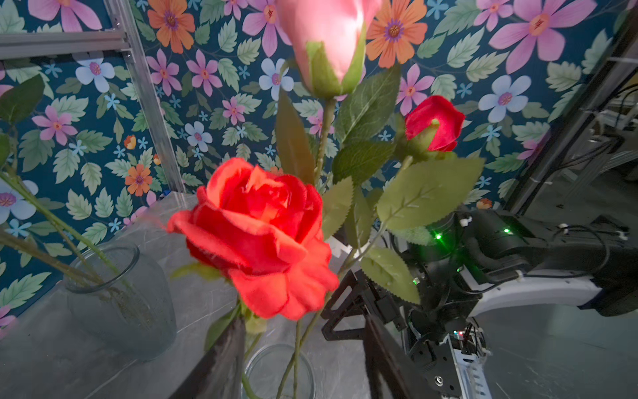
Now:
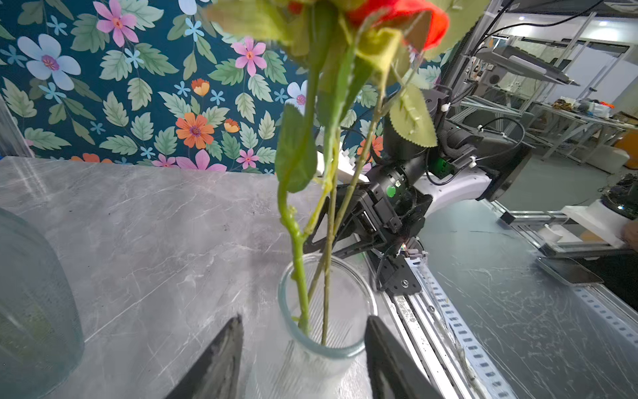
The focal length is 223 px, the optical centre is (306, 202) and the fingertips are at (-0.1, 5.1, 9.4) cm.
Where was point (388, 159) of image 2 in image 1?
[409, 254]
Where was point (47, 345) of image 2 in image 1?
[157, 327]
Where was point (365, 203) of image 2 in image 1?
[366, 297]
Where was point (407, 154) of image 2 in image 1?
[430, 256]
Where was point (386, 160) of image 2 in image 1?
[407, 254]
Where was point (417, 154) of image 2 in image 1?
[444, 257]
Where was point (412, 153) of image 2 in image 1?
[437, 255]
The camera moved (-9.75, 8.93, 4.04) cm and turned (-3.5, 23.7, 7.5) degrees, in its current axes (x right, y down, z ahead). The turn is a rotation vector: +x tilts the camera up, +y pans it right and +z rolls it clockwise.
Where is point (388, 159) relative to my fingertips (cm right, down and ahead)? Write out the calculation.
Match in image 1: (409, 254)
Lens distortion: small
Corrected for the turn = (409, 254) rotated by (3.5, -23.7, -7.5) degrees = (314, 229)
Parallax in x = 314 - 388 = -74 px
Pixels from centre = 314 - 306 = 8 px
Depth = (focal length × move right - pixels from centre × move ahead) / parallax = (223 × (-9.75) - 8 × 4.04) / (-74) = (-2174.25 - 32.32) / (-74) = -2206.57 / (-74) = 29.8 cm
Right of the camera ≈ 10.9 cm
Down from the camera ≈ -5.3 cm
From the fingertips = (right, down, depth) - fingertips = (10.9, -5.3, 29.8) - (-0.1, 5.1, 9.4) = (11.0, -10.4, 20.4) cm
Between the fingers? no
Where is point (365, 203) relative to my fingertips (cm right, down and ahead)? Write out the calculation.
Match in image 1: (366, 297)
Lens distortion: small
Corrected for the turn = (366, 297) rotated by (3.5, -23.7, -7.5) degrees = (282, 276)
Parallax in x = 282 - 365 = -83 px
Pixels from centre = 282 - 306 = -24 px
Depth = (focal length × move right - pixels from centre × move ahead) / parallax = (223 × (-9.75) - (-24) × 4.04) / (-83) = (-2174.25 - (-96.96)) / (-83) = -2077.29 / (-83) = 25.0 cm
Right of the camera = (x - centre x) × depth / focal length = (365 - 306) × 25.0 / 223 = 6.6 cm
Down from the camera = (y - centre y) × depth / focal length = (203 - 202) × 25.0 / 223 = 0.1 cm
From the fingertips = (right, down, depth) - fingertips = (6.6, 0.1, 25.0) - (-0.1, 5.1, 9.4) = (6.7, -5.0, 15.6) cm
Between the fingers? no
